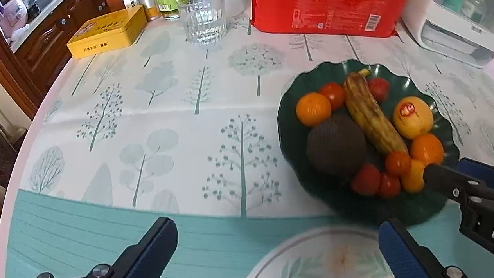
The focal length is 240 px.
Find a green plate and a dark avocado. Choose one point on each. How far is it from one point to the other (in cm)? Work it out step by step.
Green plate: pixel (414, 208), depth ≈ 22.8 cm
Dark avocado: pixel (336, 145), depth ≈ 21.6 cm
Difference across the image ≈ 11.9 cm
Depth difference = 22.8 - 21.6 = 1.2 cm
Straight-line distance = sqrt(difference across the image^2 + depth difference^2) = sqrt(11.9^2 + 1.2^2) = 12.0 cm
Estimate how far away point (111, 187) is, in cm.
24.3
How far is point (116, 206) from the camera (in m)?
0.232
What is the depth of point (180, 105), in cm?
30.7
